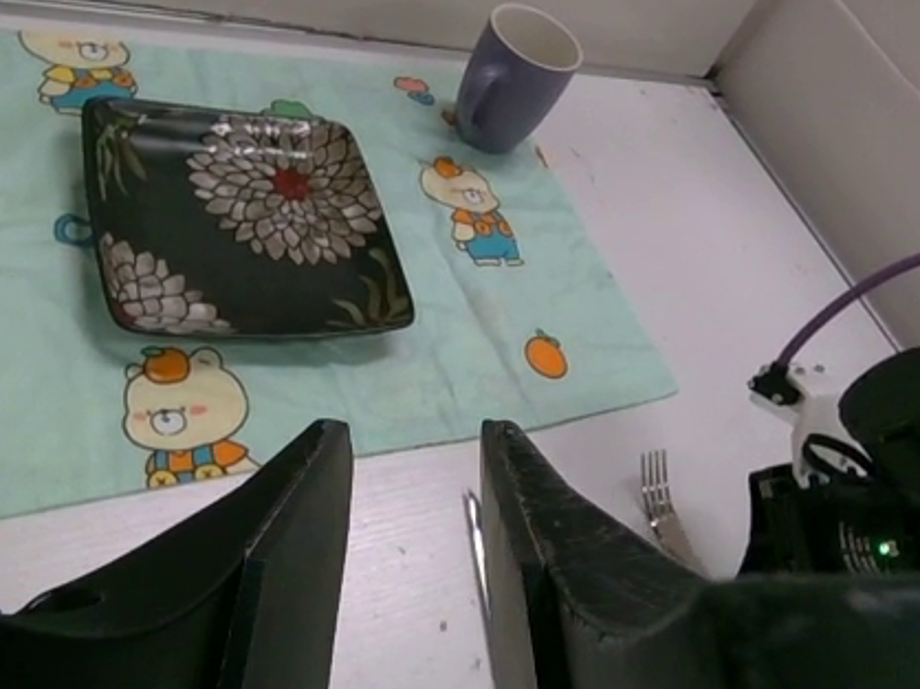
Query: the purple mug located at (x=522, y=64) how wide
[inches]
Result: about 3.0 in
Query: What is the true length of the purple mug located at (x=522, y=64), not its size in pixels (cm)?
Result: about 12.0 cm
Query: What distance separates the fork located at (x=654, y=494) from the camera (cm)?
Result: about 58.3 cm
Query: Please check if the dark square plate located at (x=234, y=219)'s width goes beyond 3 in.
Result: yes
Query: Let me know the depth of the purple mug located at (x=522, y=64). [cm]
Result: about 65.2 cm
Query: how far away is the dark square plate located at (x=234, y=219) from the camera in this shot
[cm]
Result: about 56.8 cm
